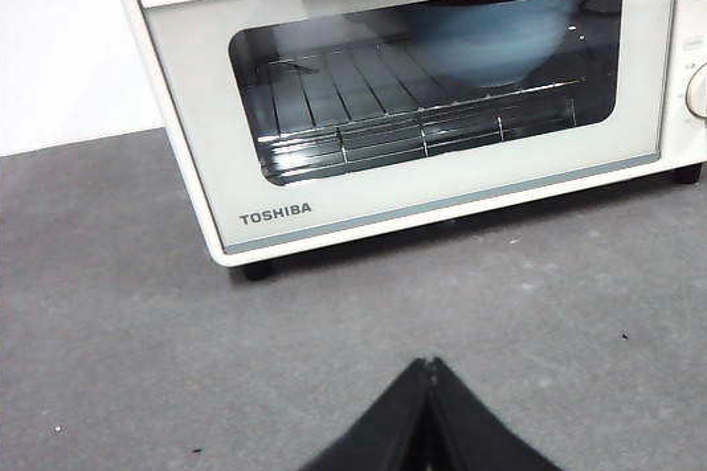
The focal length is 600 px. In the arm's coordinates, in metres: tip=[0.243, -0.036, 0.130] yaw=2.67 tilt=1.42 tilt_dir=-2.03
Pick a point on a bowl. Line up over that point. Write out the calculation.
Bowl: at (487, 32)
Going straight down, the gripper lands: below the picture
Error right in the picture ~ 0.037 m
Error up in the picture ~ 0.267 m
Picture right, in the arm's axes = (cos(yaw), sin(yaw)) = (cos(2.67), sin(2.67)) = (-0.891, 0.454)
Picture up, in the arm's axes = (-sin(yaw), cos(yaw)) = (-0.454, -0.891)
Move = error right * picture right + error up * picture up = 0.037 * (-0.891, 0.454) + 0.267 * (-0.454, -0.891) = (-0.154, -0.221) m
New position = tip + move = (0.243, -0.036) + (-0.154, -0.221) = (0.089, -0.257) m
Distance to move = sqrt((-0.154)**2 + (-0.221)**2) = 0.269 m
Already lined up (within 0.02 m)? 0.269 >= 0.02, so no
